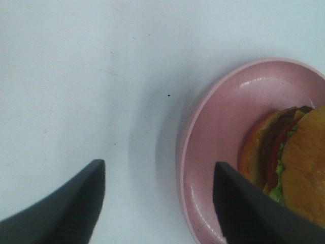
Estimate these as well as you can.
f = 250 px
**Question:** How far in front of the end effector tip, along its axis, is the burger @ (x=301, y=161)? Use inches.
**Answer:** approximately 2.4in

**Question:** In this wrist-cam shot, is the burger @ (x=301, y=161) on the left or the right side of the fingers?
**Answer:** right

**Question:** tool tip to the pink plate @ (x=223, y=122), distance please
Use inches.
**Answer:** approximately 5.5in

